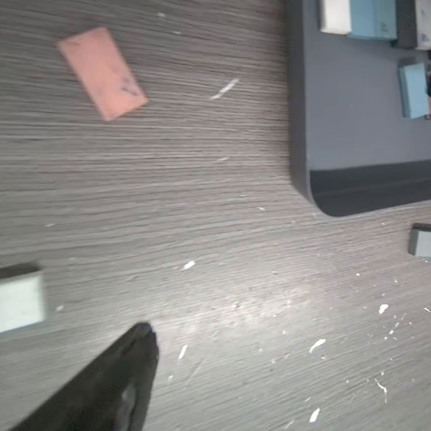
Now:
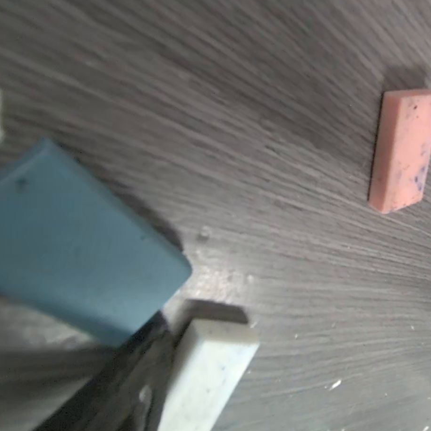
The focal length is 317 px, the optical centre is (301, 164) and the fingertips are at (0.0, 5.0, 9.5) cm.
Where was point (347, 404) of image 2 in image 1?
[218, 282]
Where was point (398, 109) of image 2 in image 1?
[63, 51]
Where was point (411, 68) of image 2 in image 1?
[78, 22]
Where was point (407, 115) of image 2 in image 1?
[72, 51]
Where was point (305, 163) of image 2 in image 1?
[22, 110]
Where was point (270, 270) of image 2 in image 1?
[41, 185]
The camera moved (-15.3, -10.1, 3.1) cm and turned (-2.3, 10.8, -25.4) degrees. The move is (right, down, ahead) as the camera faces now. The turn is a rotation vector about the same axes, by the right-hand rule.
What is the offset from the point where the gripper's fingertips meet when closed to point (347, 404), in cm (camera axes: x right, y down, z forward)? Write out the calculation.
In image 1: (218, 282)
Lens distortion: small
Corrected for the turn = (218, 282) rotated by (2.3, -10.8, 25.4) degrees = (109, 214)
Parallax in x = 109 - 347 = -238 px
Pixels from centre = 109 - 301 = -192 px
Depth = (focal length * move right - pixels from centre * move ahead) / parallax = (317 * (-15.3) - (-192) * 3.1) / (-238) = (-4850.1 - (-595.2)) / (-238) = -4254.9 / (-238) = 17.9 cm
Right of the camera: about 2.6 cm
Down from the camera: about 12.7 cm
From the fingertips = (right, down, depth) - fingertips = (2.6, 12.7, 17.9) - (0.0, 5.0, 9.5) = (2.6, 7.7, 8.4) cm
Between the fingers? no
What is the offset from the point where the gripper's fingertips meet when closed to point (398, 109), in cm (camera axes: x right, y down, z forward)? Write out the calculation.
In image 1: (63, 51)
Lens distortion: small
Corrected for the turn = (63, 51) rotated by (2.3, -10.8, 25.4) degrees = (43, -107)
Parallax in x = 43 - 398 = -355 px
Pixels from centre = 43 - 301 = -258 px
Depth = (focal length * move right - pixels from centre * move ahead) / parallax = (317 * (-15.3) - (-258) * 3.1) / (-355) = (-4850.1 - (-799.8)) / (-355) = -4050.3 / (-355) = 11.4 cm
Right of the camera: about 3.5 cm
Down from the camera: about -1.8 cm
From the fingertips = (right, down, depth) - fingertips = (3.5, -1.8, 11.4) - (0.0, 5.0, 9.5) = (3.5, -6.8, 1.9) cm
Between the fingers? no
